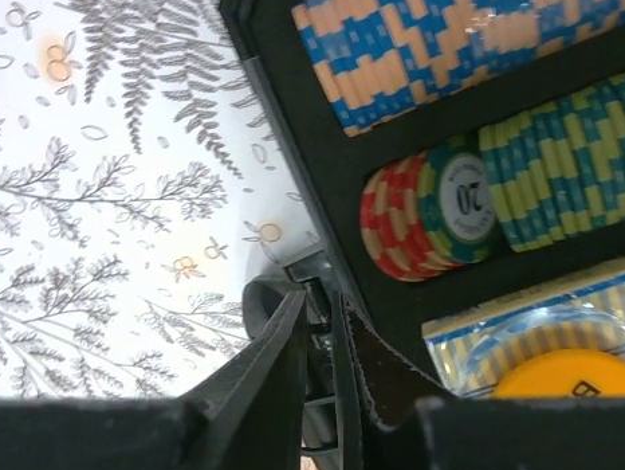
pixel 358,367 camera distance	0.09 meters
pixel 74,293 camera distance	0.24 meters
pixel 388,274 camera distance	0.16 meters
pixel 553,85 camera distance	0.14 meters
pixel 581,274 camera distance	0.15 meters
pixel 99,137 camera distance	0.22 meters
